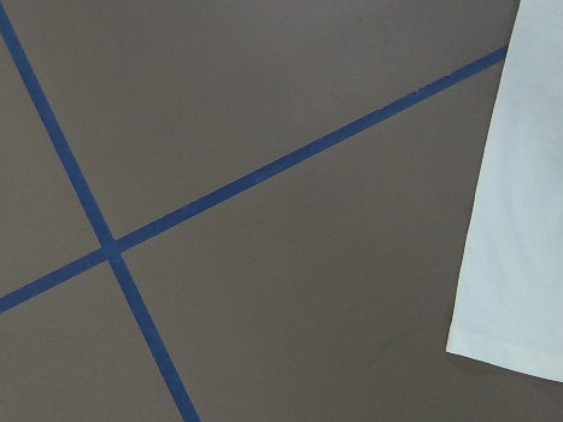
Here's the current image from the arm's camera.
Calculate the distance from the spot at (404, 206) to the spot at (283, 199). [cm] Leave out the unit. 9.4
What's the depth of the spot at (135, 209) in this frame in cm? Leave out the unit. 42.1
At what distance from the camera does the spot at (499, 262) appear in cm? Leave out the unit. 42.5
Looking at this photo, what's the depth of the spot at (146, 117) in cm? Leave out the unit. 43.6
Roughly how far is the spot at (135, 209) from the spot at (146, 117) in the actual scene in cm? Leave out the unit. 7.3
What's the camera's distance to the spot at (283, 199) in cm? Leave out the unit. 42.9
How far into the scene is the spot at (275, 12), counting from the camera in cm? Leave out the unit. 46.0
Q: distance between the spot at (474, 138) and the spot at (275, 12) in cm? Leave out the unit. 19.2
